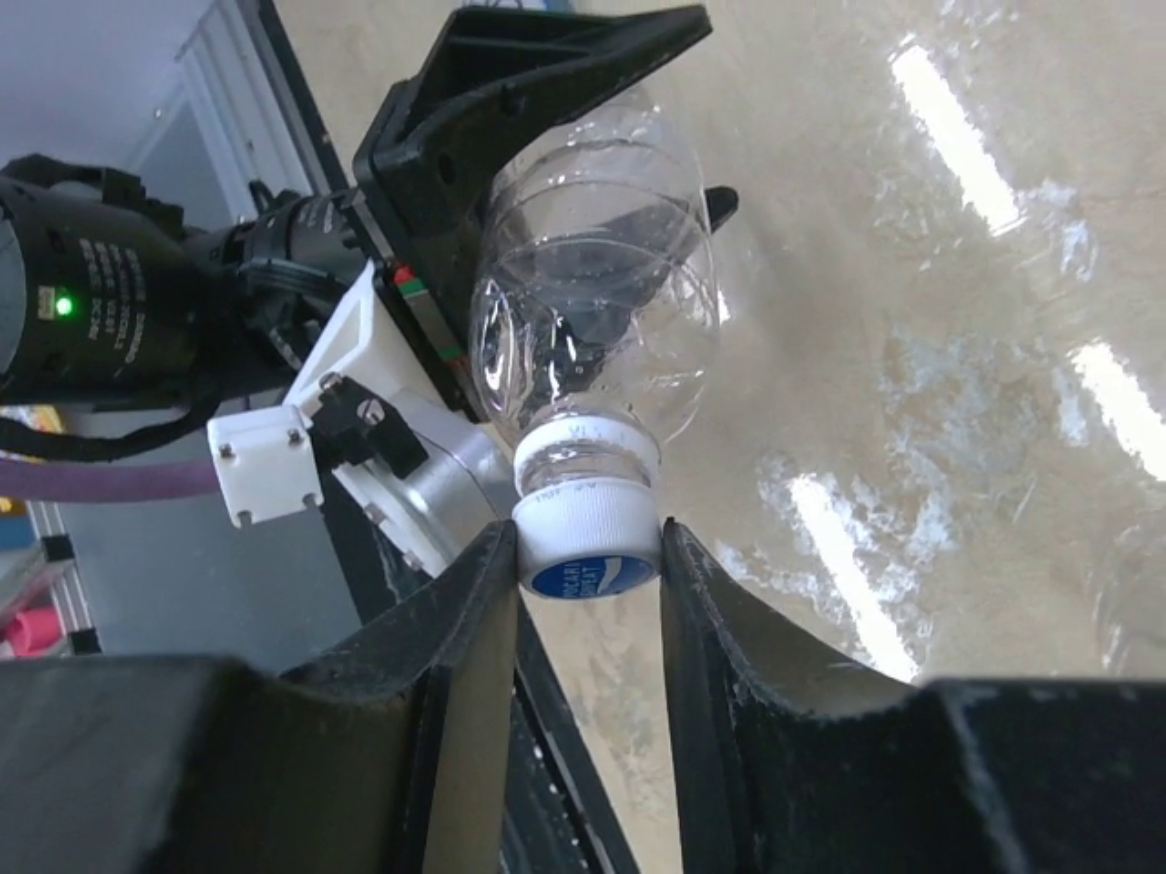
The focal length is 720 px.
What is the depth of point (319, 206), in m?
0.217
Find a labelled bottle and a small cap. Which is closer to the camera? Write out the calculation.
Labelled bottle: pixel (593, 345), depth: about 16.5 cm
Small cap: pixel (589, 532), depth: about 13.3 cm
Comparison: 13.3 < 16.5
Closer: small cap
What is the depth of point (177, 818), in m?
0.032
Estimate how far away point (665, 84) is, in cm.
38.9
